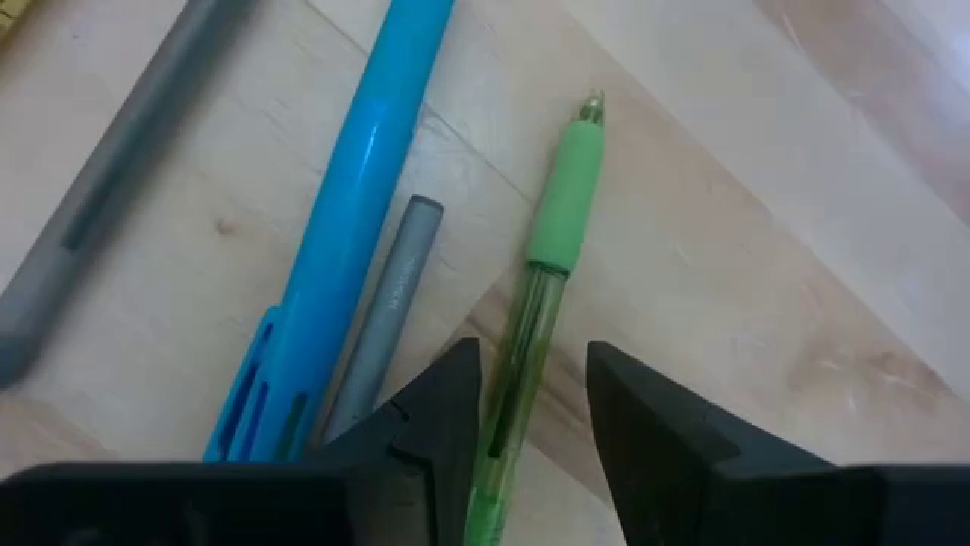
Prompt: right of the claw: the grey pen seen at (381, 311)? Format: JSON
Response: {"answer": false}

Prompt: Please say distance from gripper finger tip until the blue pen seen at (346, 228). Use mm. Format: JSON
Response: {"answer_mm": 50}

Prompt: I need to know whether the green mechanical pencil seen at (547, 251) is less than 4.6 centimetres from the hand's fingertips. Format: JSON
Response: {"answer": true}

